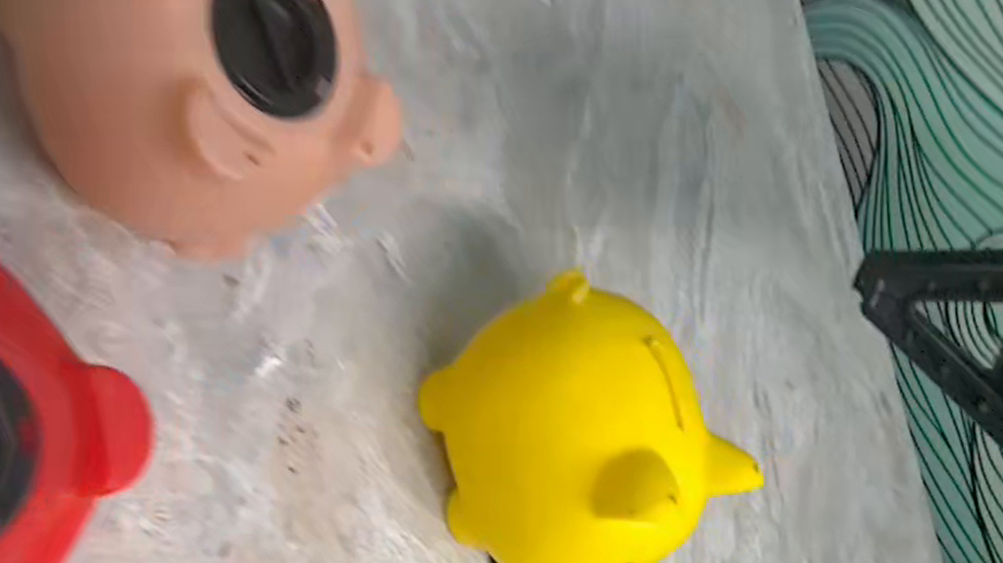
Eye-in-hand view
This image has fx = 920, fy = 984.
How wide should I open the fingers to get around the yellow pig at (591, 461)? A rough figure will do. Answer in a sentence. The real width of the yellow pig at (591, 461) is roughly 11 centimetres.
Distance of the peach-pink piggy bank at (211, 104) from the lens? A rough figure will do. Answer in a sentence. The photo places the peach-pink piggy bank at (211, 104) at a depth of 25 centimetres.
